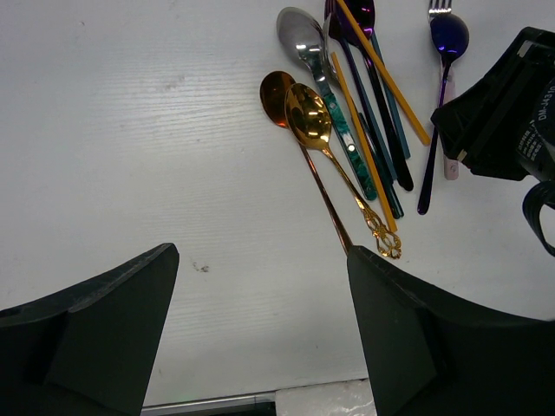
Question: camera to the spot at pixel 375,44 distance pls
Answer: Around 13.4 in.

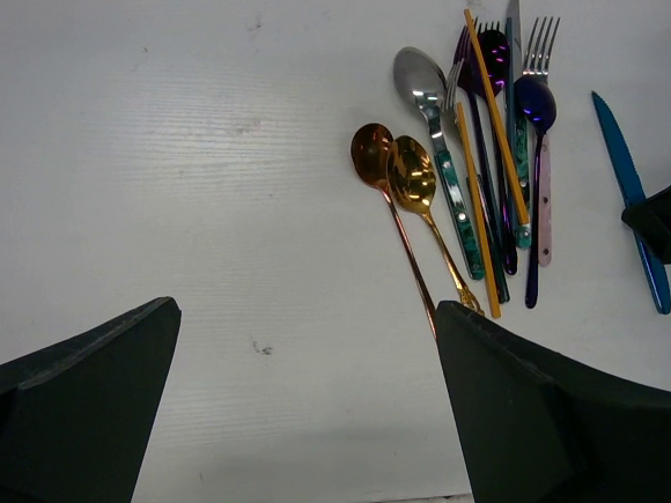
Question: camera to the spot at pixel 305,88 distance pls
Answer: Around 15.1 in.

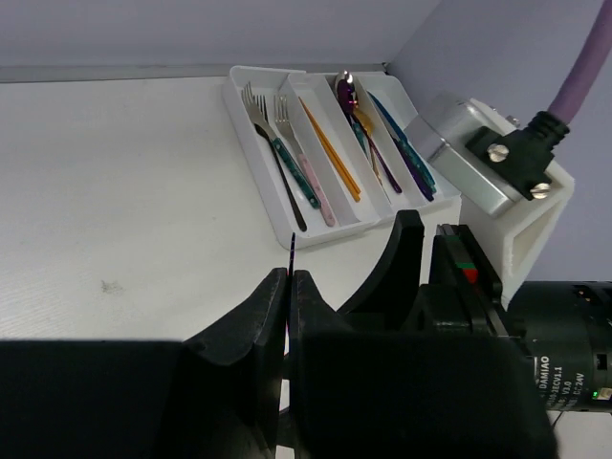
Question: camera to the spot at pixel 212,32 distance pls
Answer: Around 20.3 in.

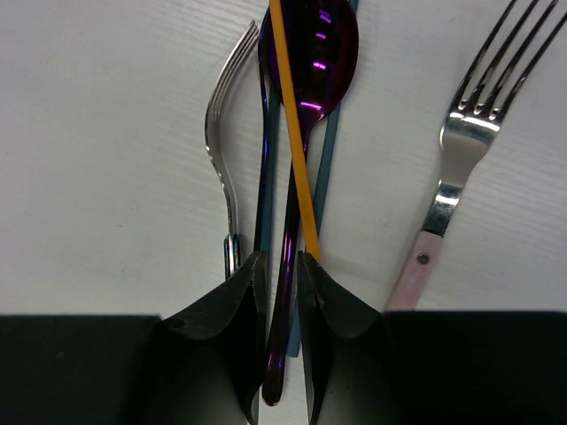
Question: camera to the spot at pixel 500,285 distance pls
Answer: Around 6.6 in.

